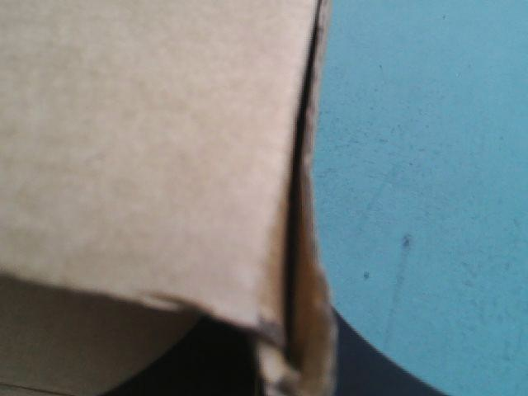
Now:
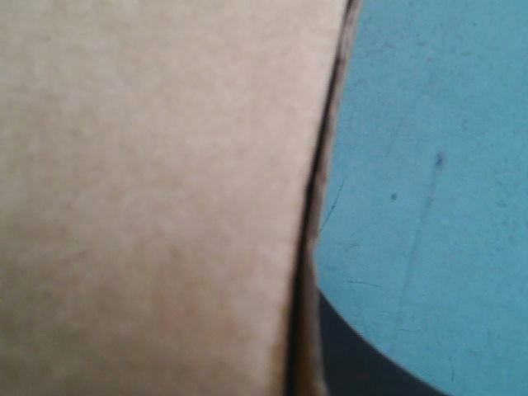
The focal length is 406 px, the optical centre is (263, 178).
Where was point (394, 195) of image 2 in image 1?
[367, 273]
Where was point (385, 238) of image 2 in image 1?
[360, 317]
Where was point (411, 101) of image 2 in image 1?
[377, 188]
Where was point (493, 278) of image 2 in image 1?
[468, 359]
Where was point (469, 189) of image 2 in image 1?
[436, 269]
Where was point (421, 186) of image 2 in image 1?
[391, 265]
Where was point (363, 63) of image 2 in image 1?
[333, 155]
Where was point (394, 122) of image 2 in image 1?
[363, 206]
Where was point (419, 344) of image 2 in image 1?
out of view
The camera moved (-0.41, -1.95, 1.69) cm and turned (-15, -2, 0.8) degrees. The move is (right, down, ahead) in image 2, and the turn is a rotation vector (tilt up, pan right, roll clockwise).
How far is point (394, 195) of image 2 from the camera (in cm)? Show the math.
Match in image 1: (367, 273)
Lens distortion: small
Without the rotation = (367, 273) rotated by (15, 2, -0.8) degrees = (380, 164)
Parallax in y = 164 - 195 = -31 px
Pixels from centre = 164 - 178 = -14 px
Depth = (focal length * move down - pixels from centre * move ahead) / parallax = (406 * (-1.95) - (-14) * 1.69) / (-31) = (-791.7 - (-23.66)) / (-31) = -768.04 / (-31) = 24.8 cm
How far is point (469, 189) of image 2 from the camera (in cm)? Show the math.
Match in image 1: (436, 269)
Lens distortion: small
Without the rotation = (436, 269) rotated by (15, 2, -0.8) degrees = (449, 159)
Parallax in y = 159 - 189 = -30 px
Pixels from centre = 159 - 178 = -19 px
Depth = (focal length * move down - pixels from centre * move ahead) / parallax = (406 * (-1.95) - (-19) * 1.69) / (-30) = (-791.7 - (-32.11)) / (-30) = -759.59 / (-30) = 25.3 cm
